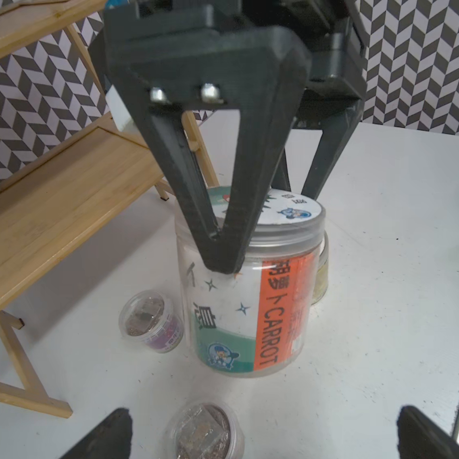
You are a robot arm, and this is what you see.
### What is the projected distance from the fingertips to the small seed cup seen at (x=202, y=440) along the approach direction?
Something like 92 mm.

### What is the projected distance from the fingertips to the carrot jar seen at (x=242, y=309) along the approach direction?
Something like 41 mm.

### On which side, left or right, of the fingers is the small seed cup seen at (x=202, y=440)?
Left, that's it.

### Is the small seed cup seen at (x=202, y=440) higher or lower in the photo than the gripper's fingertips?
In the photo, the small seed cup seen at (x=202, y=440) appears lower than the gripper's fingertips.

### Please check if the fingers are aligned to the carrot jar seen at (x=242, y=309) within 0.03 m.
Yep

